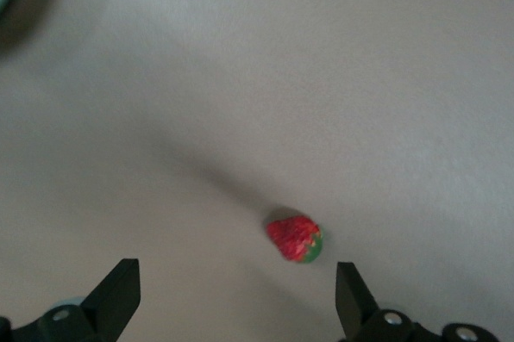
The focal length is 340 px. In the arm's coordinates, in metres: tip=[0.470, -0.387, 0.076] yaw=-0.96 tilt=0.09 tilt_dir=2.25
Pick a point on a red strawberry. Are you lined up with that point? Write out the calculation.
Red strawberry: pixel (296, 236)
Where the gripper would land: (255, 230)
Gap right in the picture ≈ 0.029 m
Gap up in the picture ≈ 0.000 m
Picture right, in the arm's axes = (cos(yaw), sin(yaw)) = (cos(-0.96), sin(-0.96)) = (0.574, -0.819)
Picture up, in the arm's axes = (-sin(yaw), cos(yaw)) = (0.819, 0.574)
Move = gap right · picture right + gap up · picture up = 0.029 · (0.574, -0.819) + 0.000 · (0.819, 0.574) = (0.017, -0.024) m
Target = tip + move = (0.470, -0.387) + (0.017, -0.024) = (0.487, -0.411) m
Length of the move = √(0.017² + (-0.024)²) = 0.029 m
Lined up (within 0.02 m)? 0.029 ≥ 0.02, so no
